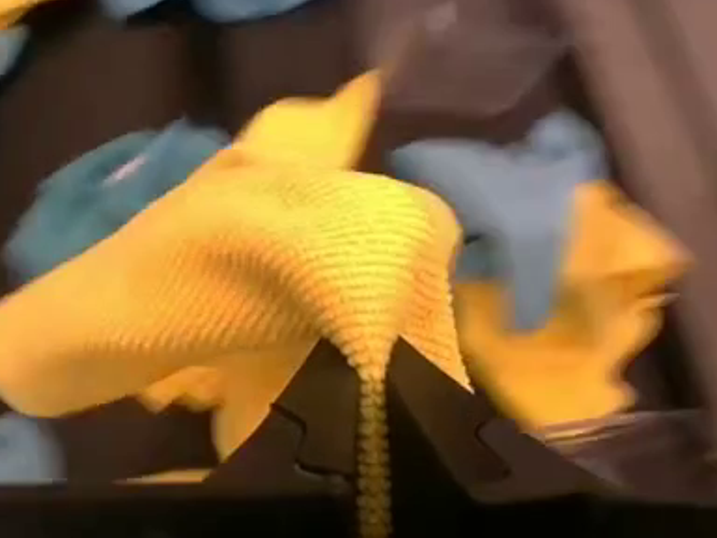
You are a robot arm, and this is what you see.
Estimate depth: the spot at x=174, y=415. Approximately 392 millimetres
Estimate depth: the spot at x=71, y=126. Approximately 458 millimetres
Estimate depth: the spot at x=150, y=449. Approximately 379 millimetres
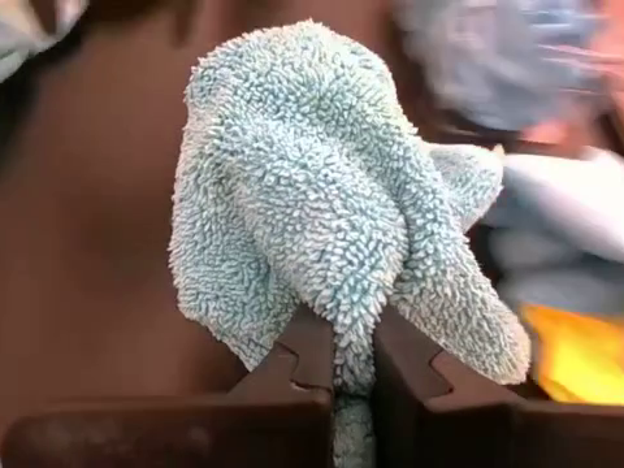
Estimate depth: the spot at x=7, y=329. Approximately 220 millimetres
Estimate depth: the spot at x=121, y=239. Approximately 258 millimetres
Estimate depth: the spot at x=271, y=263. Approximately 102 millimetres
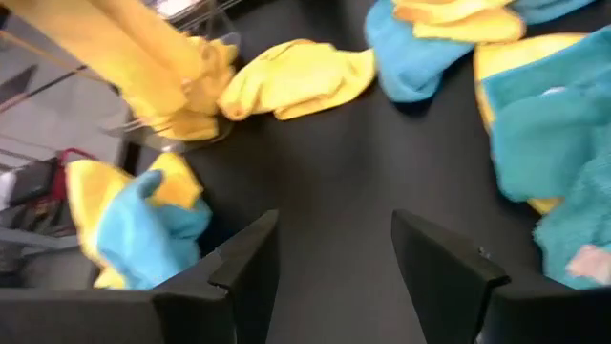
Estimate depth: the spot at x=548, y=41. Approximately 299 millimetres
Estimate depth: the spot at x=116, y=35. Approximately 306 millimetres
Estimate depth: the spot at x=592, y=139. Approximately 232 millimetres
